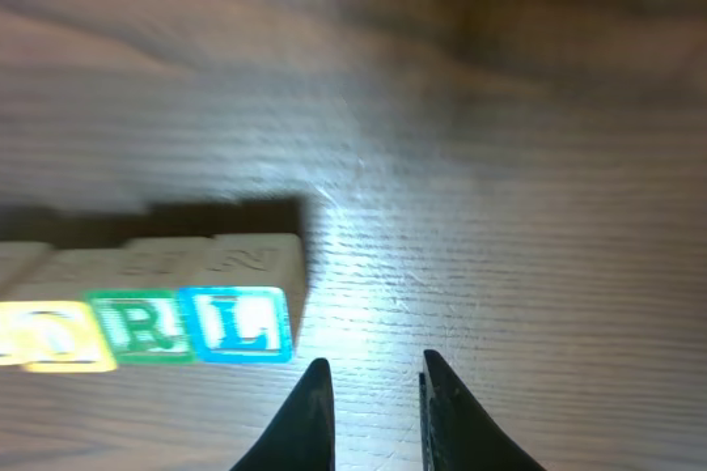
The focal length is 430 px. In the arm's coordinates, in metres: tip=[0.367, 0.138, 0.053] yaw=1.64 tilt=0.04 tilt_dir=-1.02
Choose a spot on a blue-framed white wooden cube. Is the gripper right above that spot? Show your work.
Blue-framed white wooden cube: at (235, 314)
Going straight down, the gripper lands at: (371, 258)
Error right in the picture ≈ -0.039 m
Error up in the picture ≈ -0.004 m
Picture right, in the arm's axes = (cos(yaw), sin(yaw)) = (cos(1.64), sin(1.64)) = (-0.069, 0.998)
Picture up, in the arm's axes = (-sin(yaw), cos(yaw)) = (-0.998, -0.069)
Move = error right * picture right + error up * picture up = -0.039 * (-0.069, 0.998) + (-0.004) * (-0.998, -0.069) = (0.007, -0.039) m
Target = tip + move = (0.367, 0.138) + (0.007, -0.039) = (0.374, 0.099) m
Length of the move = sqrt(0.007^2 + (-0.039)^2) = 0.040 m
Lined up (within 0.02 m)? 0.040 >= 0.02, so no
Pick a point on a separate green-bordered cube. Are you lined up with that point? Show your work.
Separate green-bordered cube: at (139, 314)
Going straight down, the gripper lands at: (371, 258)
Error right in the picture ≈ -0.069 m
Error up in the picture ≈ -0.005 m
Picture right, in the arm's axes = (cos(yaw), sin(yaw)) = (cos(1.64), sin(1.64)) = (-0.069, 0.998)
Picture up, in the arm's axes = (-sin(yaw), cos(yaw)) = (-0.998, -0.069)
Move = error right * picture right + error up * picture up = -0.069 * (-0.069, 0.998) + (-0.005) * (-0.998, -0.069) = (0.010, -0.069) m
Target = tip + move = (0.367, 0.138) + (0.010, -0.069) = (0.377, 0.069) m
Length of the move = sqrt(0.010^2 + (-0.069)^2) = 0.070 m
Lined up (within 0.02 m)? 0.070 >= 0.02, so no
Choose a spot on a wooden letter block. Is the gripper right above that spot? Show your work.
Wooden letter block: at (58, 332)
Going straight down, the gripper lands at: (371, 258)
Error right in the picture ≈ -0.097 m
Error up in the picture ≈ -0.013 m
Picture right, in the arm's axes = (cos(yaw), sin(yaw)) = (cos(1.64), sin(1.64)) = (-0.069, 0.998)
Picture up, in the arm's axes = (-sin(yaw), cos(yaw)) = (-0.998, -0.069)
Move = error right * picture right + error up * picture up = -0.097 * (-0.069, 0.998) + (-0.013) * (-0.998, -0.069) = (0.020, -0.096) m
Target = tip + move = (0.367, 0.138) + (0.020, -0.096) = (0.387, 0.042) m
Length of the move = sqrt(0.020^2 + (-0.096)^2) = 0.098 m
Lined up (within 0.02 m)? 0.098 >= 0.02, so no
